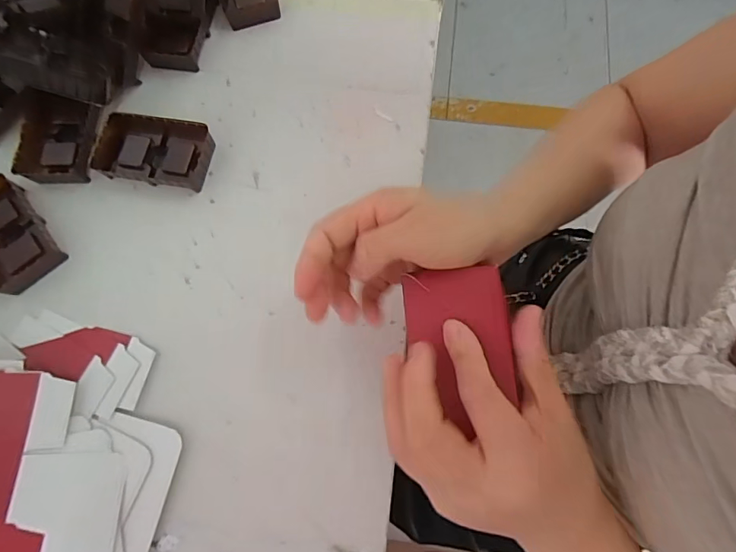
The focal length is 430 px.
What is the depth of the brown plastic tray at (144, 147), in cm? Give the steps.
Endpoints: (97, 141), (211, 160)
Actual span ≈ 10.3 cm
Span in pixels = √((211 - 97)² + (160 - 141)²) = 116 px
Depth = focal length × actual span / span in pixels = 430 × 10.3 / 116 = 38.2 cm
